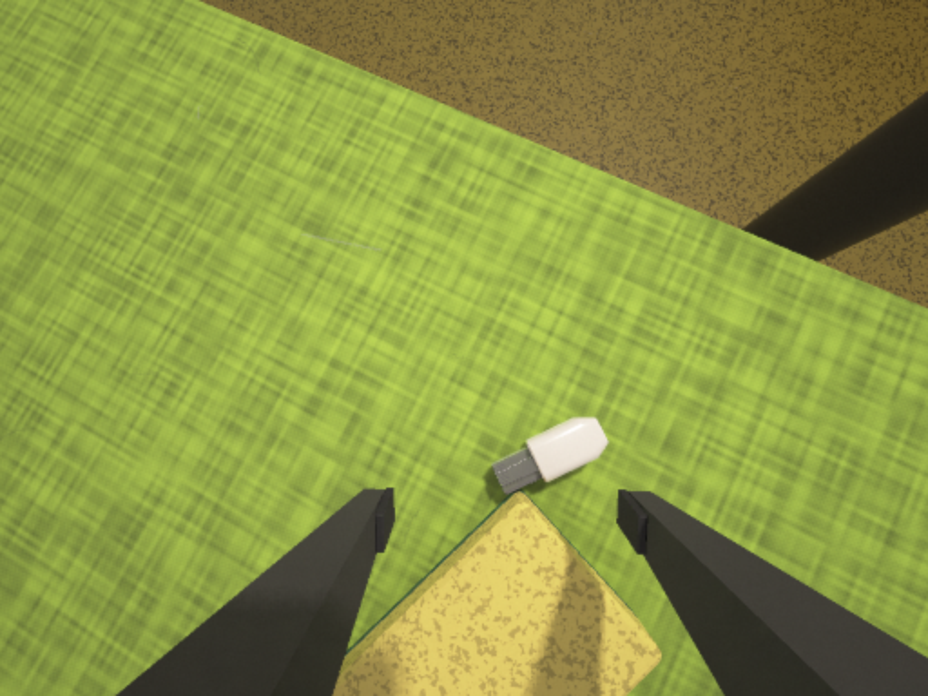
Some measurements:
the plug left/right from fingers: Right by 2.0 centimetres
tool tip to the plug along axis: 3.7 centimetres
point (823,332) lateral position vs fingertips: Right by 12.8 centimetres
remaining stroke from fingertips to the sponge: 1.1 centimetres
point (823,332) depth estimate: 16.9 centimetres
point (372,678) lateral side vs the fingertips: Left
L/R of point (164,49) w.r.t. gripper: Left
